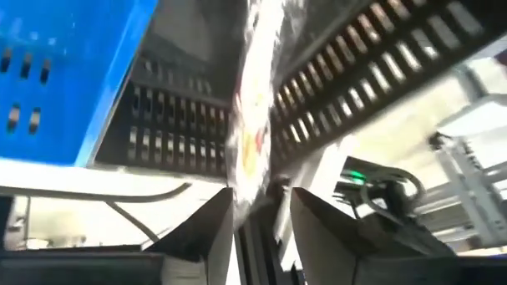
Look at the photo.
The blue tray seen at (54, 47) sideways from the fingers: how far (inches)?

3.8 inches to the left

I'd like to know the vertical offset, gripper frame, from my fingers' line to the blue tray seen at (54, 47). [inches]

2.3 inches up

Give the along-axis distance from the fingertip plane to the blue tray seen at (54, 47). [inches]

1.4 inches

